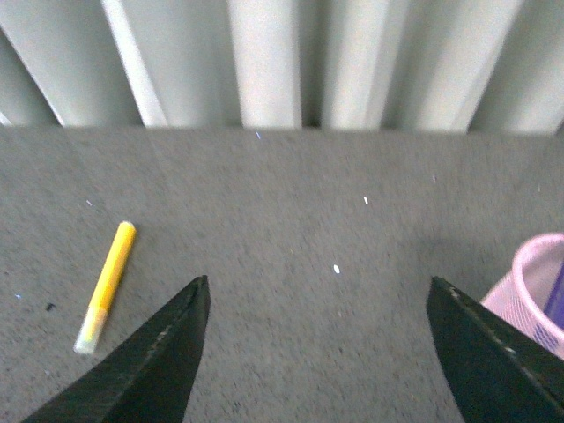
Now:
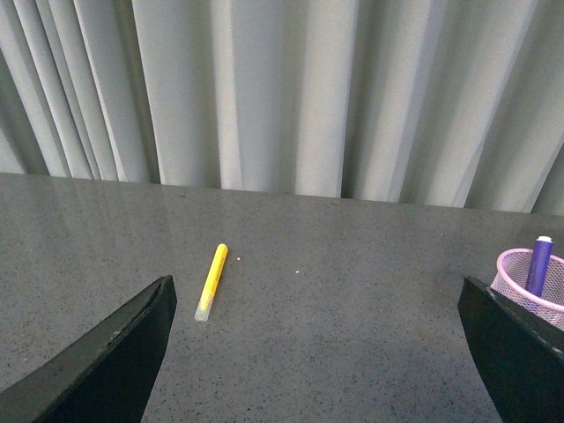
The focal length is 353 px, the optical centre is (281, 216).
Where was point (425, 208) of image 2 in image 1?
[414, 137]
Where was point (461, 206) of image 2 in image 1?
[463, 129]
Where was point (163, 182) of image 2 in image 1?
[61, 123]
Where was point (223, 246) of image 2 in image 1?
[127, 225]
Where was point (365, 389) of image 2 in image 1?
out of view
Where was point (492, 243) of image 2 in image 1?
[501, 187]
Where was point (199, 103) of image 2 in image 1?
[76, 0]
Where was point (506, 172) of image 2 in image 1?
[528, 78]
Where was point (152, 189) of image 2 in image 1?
[45, 135]
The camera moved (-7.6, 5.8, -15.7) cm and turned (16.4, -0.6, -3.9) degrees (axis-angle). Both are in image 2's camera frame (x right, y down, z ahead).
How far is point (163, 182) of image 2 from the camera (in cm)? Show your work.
Match in image 1: (61, 123)
Lens distortion: small
With the camera's turn undone = (61, 123) rotated by (-16.4, 0.6, 3.9) degrees = (77, 212)
Disparity in x = 77 - 163 = -86 px
Pixels from centre = 77 - 281 = -204 px
Depth = (focal length × move right - pixels from centre × move ahead) / disparity = (353 × (-7.6) - (-204) × (-15.7)) / (-86) = (-2682.8 - 3202.8) / (-86) = -5885.6 / (-86) = 68.4 cm
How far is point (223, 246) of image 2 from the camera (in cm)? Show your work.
Match in image 1: (127, 225)
Lens distortion: small
With the camera's turn undone = (127, 225) rotated by (-16.4, 0.6, 3.9) degrees = (121, 318)
Disparity in x = 121 - 223 = -102 px
Pixels from centre = 121 - 281 = -160 px
Depth = (focal length × move right - pixels from centre × move ahead) / disparity = (353 × (-7.6) - (-160) × (-15.7)) / (-102) = (-2682.8 - 2512) / (-102) = -5194.8 / (-102) = 50.9 cm
